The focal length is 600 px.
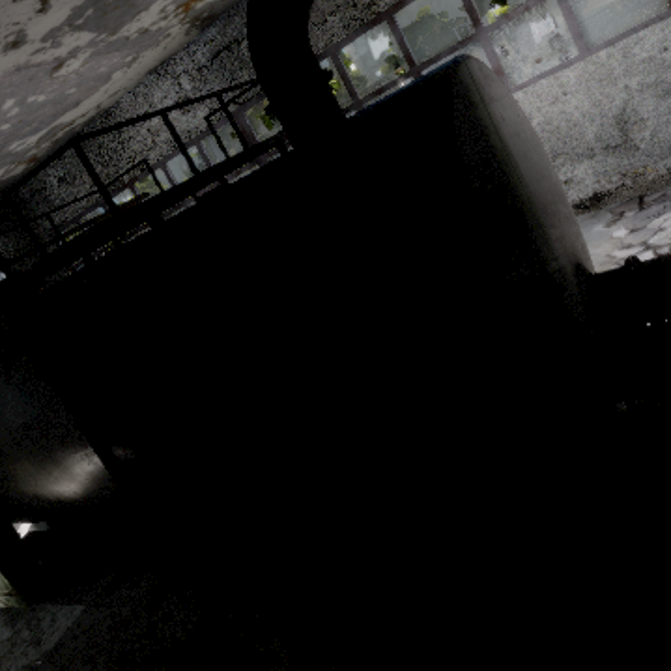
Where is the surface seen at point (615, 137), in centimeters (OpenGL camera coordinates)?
(479, 351, -1106)

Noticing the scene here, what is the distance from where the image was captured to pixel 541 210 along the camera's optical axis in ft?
18.9

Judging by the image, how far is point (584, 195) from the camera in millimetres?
11718

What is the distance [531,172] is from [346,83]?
24.2 ft

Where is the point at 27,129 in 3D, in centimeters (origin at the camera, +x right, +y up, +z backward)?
(-677, 452, -1197)

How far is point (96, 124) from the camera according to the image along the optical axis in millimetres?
14691

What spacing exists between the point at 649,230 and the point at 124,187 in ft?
39.9

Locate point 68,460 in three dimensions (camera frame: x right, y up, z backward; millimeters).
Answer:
(-3279, -1515, -7012)

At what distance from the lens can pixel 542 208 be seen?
19.2 ft

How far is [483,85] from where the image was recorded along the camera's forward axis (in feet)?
17.6

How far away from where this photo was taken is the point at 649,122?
1078 cm

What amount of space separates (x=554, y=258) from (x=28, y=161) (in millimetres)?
14500

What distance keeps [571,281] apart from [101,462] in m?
5.22

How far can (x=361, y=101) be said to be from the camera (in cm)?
1220

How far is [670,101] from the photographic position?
10.5 meters

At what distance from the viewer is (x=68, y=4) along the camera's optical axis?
7.37 m
